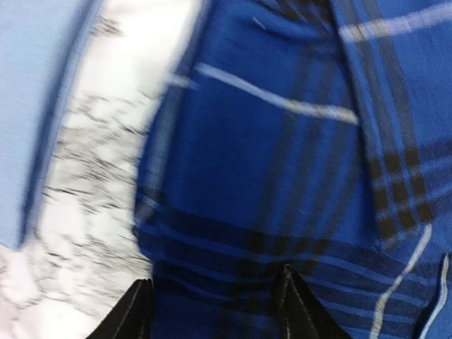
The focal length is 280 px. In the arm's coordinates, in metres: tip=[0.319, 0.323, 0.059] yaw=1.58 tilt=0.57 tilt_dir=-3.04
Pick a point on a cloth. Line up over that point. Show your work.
Cloth: at (306, 144)
Where the gripper would land: (211, 268)
Error right in the image: about 0.048 m
Error up in the image: about 0.059 m
Image right, in the arm's axes = (cos(yaw), sin(yaw)) = (cos(1.58), sin(1.58)) = (-0.009, 1.000)
Image up, in the arm's axes = (-sin(yaw), cos(yaw)) = (-1.000, -0.009)
Move = error right * image right + error up * image up = 0.048 * (-0.009, 1.000) + 0.059 * (-1.000, -0.009) = (-0.059, 0.047) m
New position = tip + move = (0.319, 0.323) + (-0.059, 0.047) = (0.260, 0.370) m
Length of the move = sqrt((-0.059)^2 + 0.047^2) = 0.075 m
Already lined up (within 0.02 m)? 0.075 >= 0.02, so no
